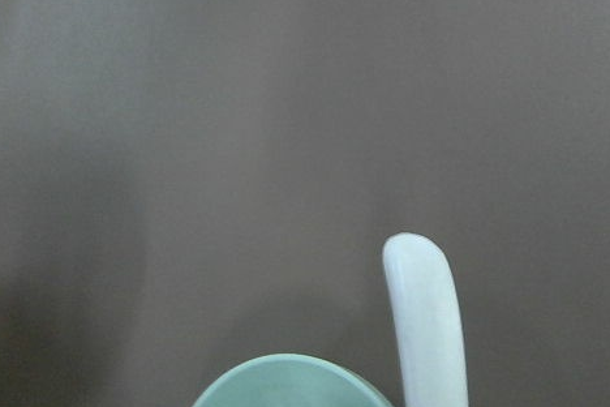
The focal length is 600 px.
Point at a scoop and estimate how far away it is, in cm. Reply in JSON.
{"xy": [420, 282], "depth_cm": 14.2}
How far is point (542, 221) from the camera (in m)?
0.33
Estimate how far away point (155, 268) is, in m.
0.40
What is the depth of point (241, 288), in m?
0.38
